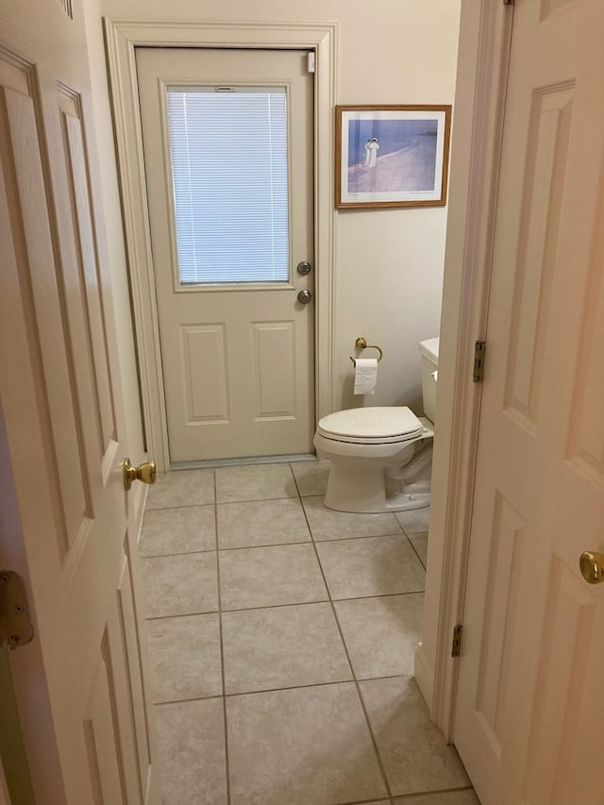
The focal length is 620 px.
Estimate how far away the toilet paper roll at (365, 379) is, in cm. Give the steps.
Opposite edges: (366, 358), (365, 395)
Physical size ≈ 19.1 cm
Apparent size = √((366 − 365)² + (395 − 358)²) = 37 px
Distance from the camera = focal length × physical size / apparent size = 620 × 19.1 / 37 = 320.1 cm
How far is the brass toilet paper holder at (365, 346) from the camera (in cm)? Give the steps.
Opposite edges: (349, 356), (382, 356)
Physical size ≈ 17.5 cm
Apparent size = 382 − 349 = 33 px
Distance from the camera = focal length × physical size / apparent size = 620 × 17.5 / 33 = 328.8 cm
